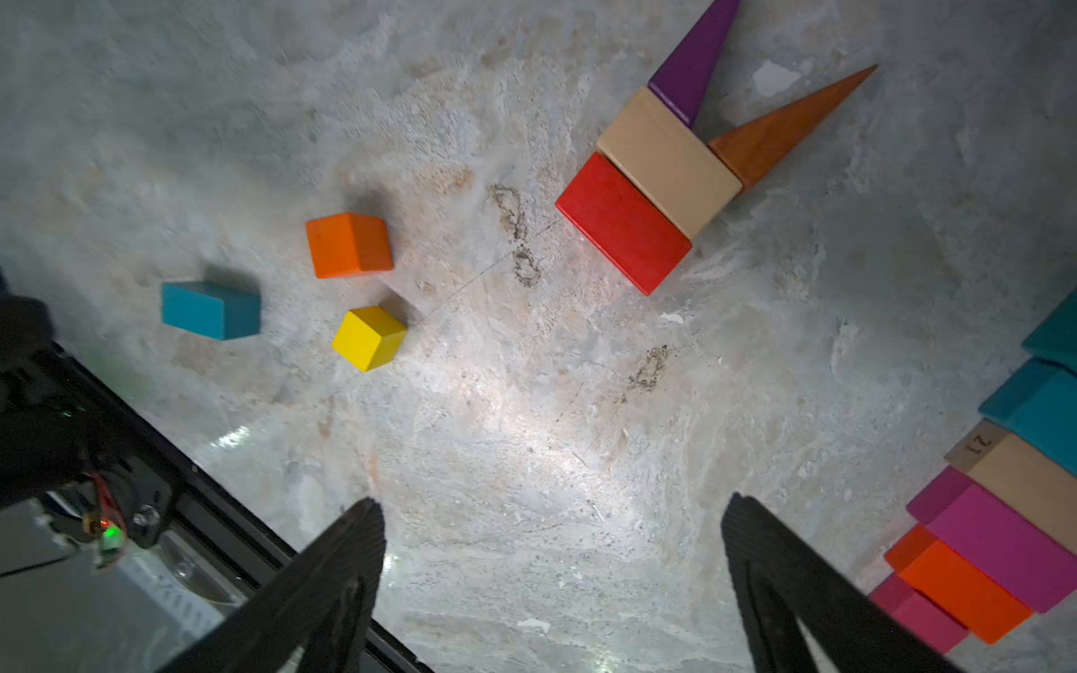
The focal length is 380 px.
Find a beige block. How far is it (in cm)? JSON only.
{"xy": [668, 157], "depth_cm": 16.1}
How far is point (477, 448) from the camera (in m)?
0.225
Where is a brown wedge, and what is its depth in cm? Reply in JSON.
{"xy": [781, 130], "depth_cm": 15.5}
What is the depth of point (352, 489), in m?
0.245
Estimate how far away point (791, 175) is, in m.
0.179
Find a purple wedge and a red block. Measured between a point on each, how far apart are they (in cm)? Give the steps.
Purple wedge: pixel (690, 63), depth ~ 16.0 cm
Red block: pixel (623, 225), depth ~ 16.7 cm
Gap in the image plane ~ 6.7 cm
Depth gap = 16.7 - 16.0 = 0.7 cm
Distance = sqrt(gap in the image plane**2 + depth gap**2) = sqrt(6.7**2 + 0.7**2) = 6.7 cm
